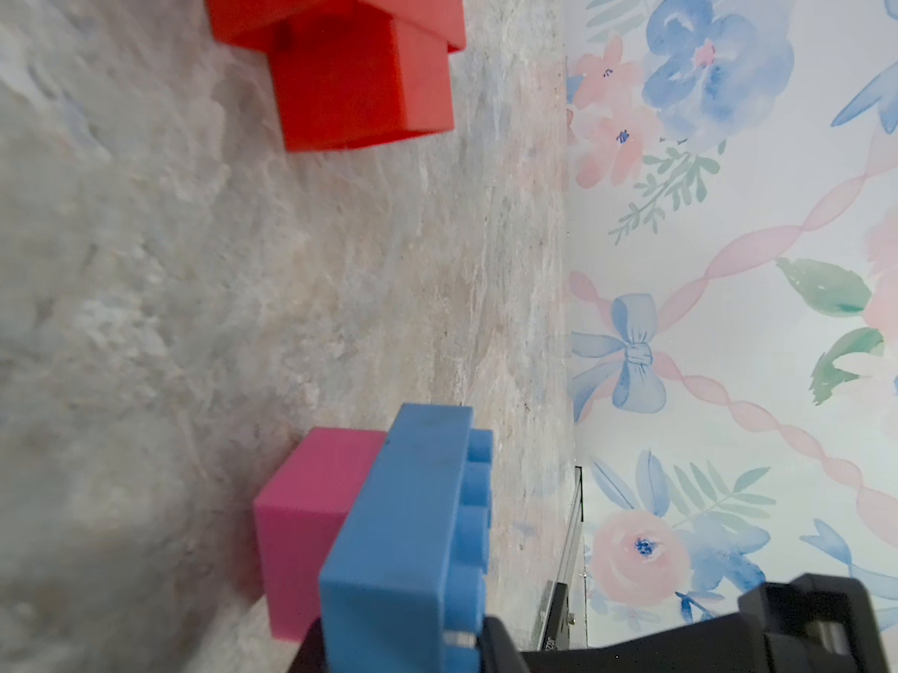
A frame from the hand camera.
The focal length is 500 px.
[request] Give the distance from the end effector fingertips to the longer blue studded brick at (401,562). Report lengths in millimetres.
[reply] 30 millimetres
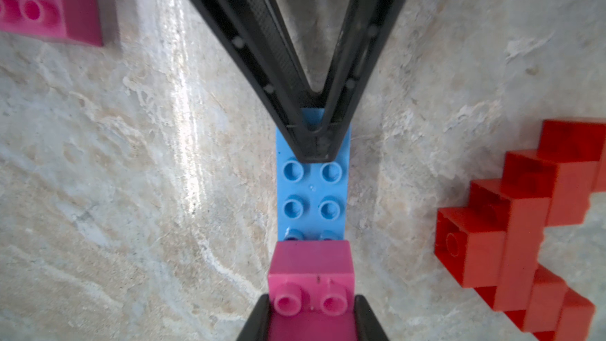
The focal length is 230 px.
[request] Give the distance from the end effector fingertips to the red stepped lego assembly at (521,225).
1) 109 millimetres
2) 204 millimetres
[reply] 1
